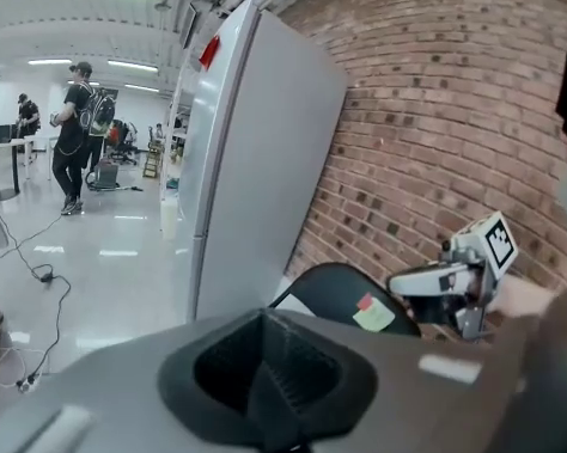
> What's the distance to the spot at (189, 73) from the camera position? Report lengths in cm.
116 centimetres
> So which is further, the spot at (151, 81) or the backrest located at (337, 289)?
The spot at (151, 81)
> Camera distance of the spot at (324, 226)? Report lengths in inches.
35 inches
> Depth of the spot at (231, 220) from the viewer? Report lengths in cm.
66 centimetres
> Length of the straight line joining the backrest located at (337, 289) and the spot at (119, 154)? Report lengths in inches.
196 inches
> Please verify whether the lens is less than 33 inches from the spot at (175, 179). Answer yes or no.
No
